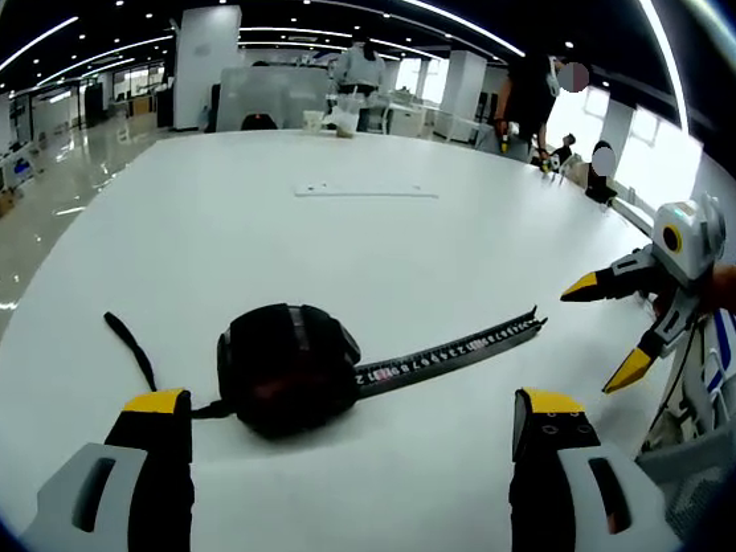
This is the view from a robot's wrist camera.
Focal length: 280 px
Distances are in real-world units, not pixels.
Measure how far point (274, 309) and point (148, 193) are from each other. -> About 482 mm.
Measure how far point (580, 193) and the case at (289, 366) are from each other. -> About 1735 mm.
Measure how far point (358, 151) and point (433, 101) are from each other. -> About 6061 mm.
